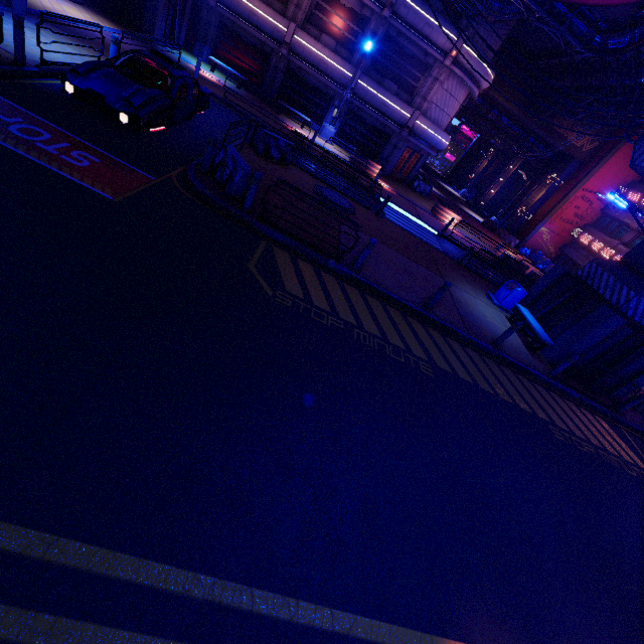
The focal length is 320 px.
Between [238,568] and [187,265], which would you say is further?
[187,265]

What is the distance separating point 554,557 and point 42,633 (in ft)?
23.6

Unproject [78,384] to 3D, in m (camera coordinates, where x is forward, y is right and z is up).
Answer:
(3.84, -2.90, -0.75)

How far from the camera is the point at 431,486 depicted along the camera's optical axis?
540 centimetres

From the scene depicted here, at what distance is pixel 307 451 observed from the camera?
15.5 ft

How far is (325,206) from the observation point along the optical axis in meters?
8.61

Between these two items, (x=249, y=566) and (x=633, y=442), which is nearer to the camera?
(x=249, y=566)

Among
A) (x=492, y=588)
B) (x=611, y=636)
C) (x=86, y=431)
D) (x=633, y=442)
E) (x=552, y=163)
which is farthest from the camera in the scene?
(x=552, y=163)

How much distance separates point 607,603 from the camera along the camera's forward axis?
5480 mm

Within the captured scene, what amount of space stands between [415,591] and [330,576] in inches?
48.0

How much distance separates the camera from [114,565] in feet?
9.55

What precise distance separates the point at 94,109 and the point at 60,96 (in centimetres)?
151

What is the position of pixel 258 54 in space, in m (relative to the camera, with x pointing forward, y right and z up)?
(22.58, -4.48, 18.73)

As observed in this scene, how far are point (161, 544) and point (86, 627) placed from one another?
28.1 inches

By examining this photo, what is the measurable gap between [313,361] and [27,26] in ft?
49.5

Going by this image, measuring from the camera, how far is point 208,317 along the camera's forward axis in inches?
223

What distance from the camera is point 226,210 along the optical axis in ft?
28.3

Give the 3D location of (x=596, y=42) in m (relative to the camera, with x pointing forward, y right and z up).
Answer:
(14.93, 12.71, 12.95)

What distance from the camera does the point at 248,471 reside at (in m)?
4.09

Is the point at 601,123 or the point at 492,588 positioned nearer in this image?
the point at 492,588

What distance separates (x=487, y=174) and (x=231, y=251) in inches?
2046

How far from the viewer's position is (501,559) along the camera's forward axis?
5043 mm

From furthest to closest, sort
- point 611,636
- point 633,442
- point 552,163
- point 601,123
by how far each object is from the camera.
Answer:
point 552,163 → point 633,442 → point 601,123 → point 611,636
